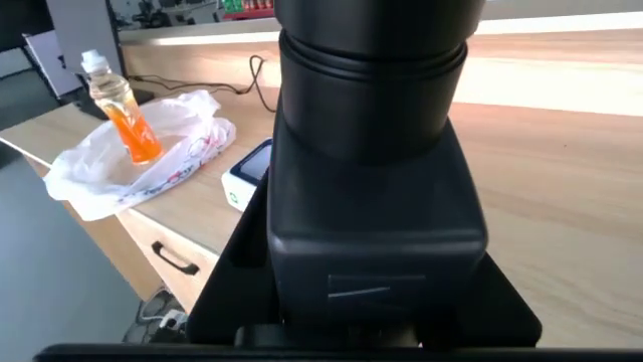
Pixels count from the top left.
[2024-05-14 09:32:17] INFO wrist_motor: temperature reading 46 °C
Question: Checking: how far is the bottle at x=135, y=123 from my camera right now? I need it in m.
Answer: 0.61 m

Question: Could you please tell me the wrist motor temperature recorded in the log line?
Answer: 46 °C

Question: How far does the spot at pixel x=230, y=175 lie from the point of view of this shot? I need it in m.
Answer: 0.45 m

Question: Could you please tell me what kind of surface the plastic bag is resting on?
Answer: It is resting on a light wood-grain desktop.

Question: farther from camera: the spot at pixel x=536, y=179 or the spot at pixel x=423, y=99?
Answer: The spot at pixel x=536, y=179

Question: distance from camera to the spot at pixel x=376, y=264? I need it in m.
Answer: 0.06 m

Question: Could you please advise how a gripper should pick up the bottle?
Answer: Grip it gently around the body and keep it upright, taking care not to squeeze it hard or snag the plastic bag.

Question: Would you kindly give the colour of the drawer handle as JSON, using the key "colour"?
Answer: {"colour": "black"}

